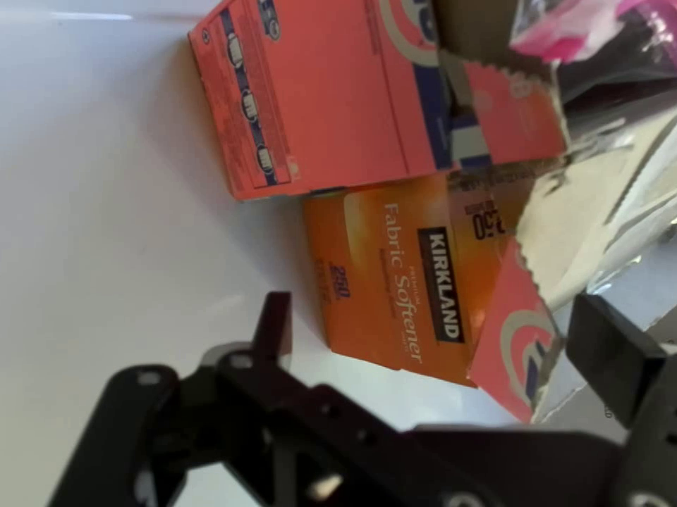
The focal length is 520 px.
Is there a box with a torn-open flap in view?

Yes, a reddish one.

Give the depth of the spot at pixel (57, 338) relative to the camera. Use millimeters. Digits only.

255

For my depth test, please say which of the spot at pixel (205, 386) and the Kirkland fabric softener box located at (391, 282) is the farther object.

Kirkland fabric softener box located at (391, 282)

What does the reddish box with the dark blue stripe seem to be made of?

Cardboard

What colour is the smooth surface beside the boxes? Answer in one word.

White

